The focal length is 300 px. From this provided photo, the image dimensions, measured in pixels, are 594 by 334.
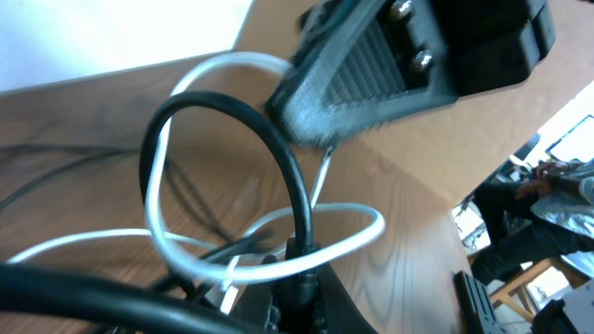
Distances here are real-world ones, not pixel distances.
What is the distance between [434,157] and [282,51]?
536 mm

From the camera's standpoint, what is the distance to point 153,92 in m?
0.533

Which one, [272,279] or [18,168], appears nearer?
[272,279]

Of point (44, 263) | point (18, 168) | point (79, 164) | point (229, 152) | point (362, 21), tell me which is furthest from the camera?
point (229, 152)

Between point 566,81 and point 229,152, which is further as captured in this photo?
point 566,81

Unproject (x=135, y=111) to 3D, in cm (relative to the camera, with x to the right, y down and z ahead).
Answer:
(-25.4, -8.7, 46.7)

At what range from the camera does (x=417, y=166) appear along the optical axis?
2.954ft

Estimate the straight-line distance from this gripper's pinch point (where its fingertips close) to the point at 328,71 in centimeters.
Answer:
6.5

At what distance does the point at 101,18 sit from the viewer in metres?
0.432

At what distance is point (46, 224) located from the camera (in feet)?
0.919

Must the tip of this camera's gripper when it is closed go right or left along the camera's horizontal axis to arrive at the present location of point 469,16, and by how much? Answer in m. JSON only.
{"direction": "right", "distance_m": 0.068}

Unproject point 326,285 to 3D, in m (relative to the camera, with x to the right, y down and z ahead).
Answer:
(0.007, 0.029, 0.073)

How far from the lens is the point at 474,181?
0.871m

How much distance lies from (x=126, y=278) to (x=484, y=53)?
12.80 inches

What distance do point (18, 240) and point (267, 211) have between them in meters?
0.280

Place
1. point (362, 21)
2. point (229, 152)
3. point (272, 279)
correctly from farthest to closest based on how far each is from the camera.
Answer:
point (229, 152), point (362, 21), point (272, 279)

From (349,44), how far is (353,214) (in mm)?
504

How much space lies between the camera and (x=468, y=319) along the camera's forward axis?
1.680 feet

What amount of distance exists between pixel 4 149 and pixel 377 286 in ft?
1.635

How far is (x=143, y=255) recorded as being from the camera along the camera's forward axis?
308 millimetres

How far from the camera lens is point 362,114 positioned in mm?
104

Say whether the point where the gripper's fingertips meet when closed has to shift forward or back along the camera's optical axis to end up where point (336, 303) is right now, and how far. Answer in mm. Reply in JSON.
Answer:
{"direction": "back", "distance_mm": 31}

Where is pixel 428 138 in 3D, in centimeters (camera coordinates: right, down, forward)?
(36.8, -8.2, 85.7)

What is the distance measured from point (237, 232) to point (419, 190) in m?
0.639

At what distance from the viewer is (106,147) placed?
38.5 cm

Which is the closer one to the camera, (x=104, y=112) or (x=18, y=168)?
(x=18, y=168)

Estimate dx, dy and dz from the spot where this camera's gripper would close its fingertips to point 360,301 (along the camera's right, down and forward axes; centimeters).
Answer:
(8.7, 15.5, 32.5)
